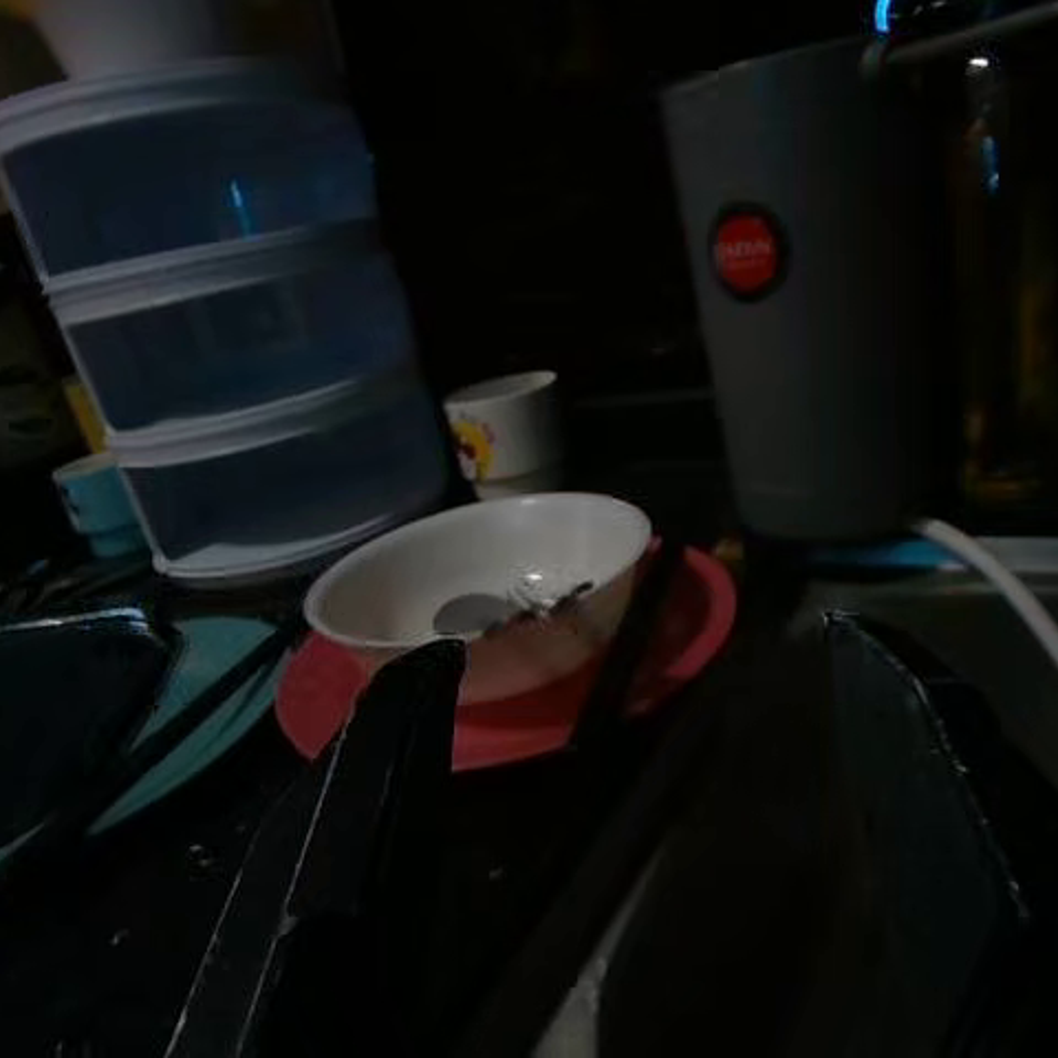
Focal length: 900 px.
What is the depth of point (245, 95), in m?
0.511
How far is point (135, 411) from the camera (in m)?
0.590
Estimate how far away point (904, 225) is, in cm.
41.1
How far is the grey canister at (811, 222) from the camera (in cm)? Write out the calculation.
Physical size ≈ 23.2 cm
Edge pixels: (780, 53), (870, 536)
Apparent size = √((870 - 780)² + (536 - 53)²) = 491 px
Distance = focal length × physical size / apparent size = 900 × 23.2 / 491 = 42.5 cm
